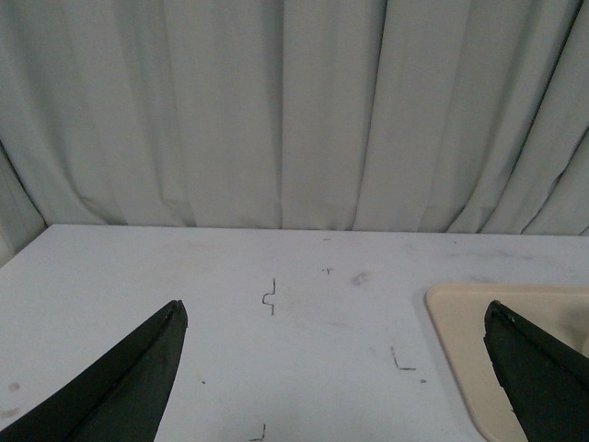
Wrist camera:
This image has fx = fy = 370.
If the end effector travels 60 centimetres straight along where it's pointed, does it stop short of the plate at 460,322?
nope

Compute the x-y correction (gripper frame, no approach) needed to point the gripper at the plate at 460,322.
Go 7.5 inches to the right and 9.8 inches down.

